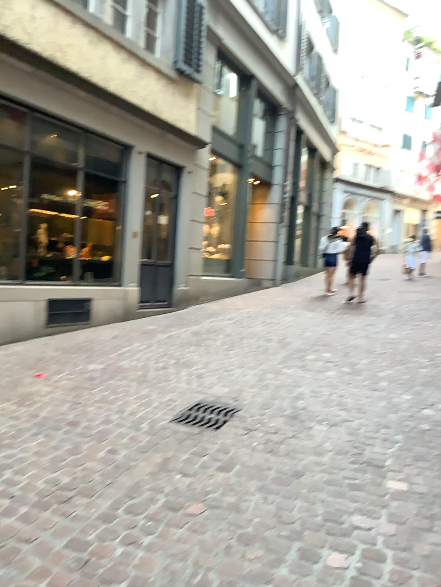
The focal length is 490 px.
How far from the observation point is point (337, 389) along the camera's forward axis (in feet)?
13.5

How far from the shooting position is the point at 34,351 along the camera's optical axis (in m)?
4.91

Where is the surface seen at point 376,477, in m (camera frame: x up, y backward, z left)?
(-1.02, -2.64, -0.85)

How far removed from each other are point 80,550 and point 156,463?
2.55 feet

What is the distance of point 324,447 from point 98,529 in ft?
4.75

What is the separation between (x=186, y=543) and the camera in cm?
203

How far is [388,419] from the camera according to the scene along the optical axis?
3.49m

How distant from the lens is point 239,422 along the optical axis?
335cm

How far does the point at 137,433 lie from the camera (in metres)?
3.12

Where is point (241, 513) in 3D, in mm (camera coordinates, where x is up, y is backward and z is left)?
(-1043, -2250, -99)

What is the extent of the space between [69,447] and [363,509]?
166 centimetres

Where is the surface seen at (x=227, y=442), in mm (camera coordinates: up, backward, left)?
(-959, -3014, -48)

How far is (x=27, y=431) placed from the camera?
120 inches

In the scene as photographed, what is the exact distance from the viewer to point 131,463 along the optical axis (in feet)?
8.91

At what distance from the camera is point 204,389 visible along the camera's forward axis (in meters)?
4.02
